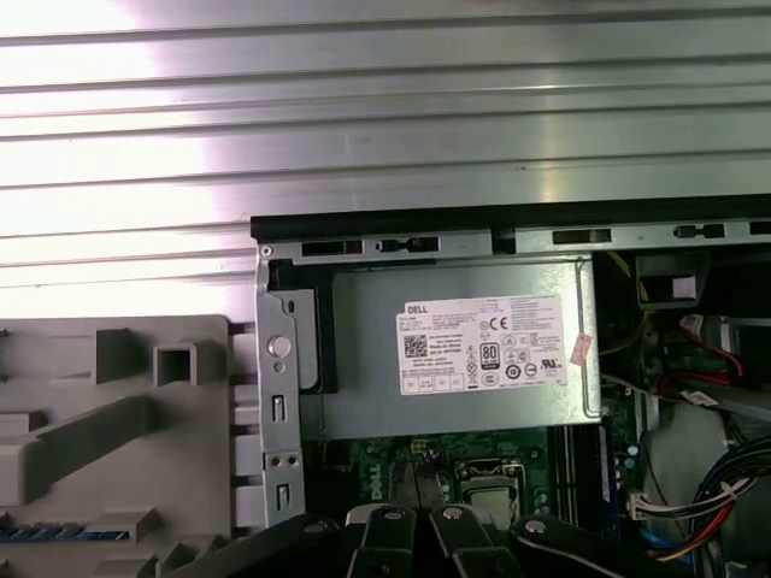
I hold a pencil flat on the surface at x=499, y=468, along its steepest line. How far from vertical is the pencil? 85°
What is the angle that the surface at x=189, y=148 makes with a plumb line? 90°
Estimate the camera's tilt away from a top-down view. 4°
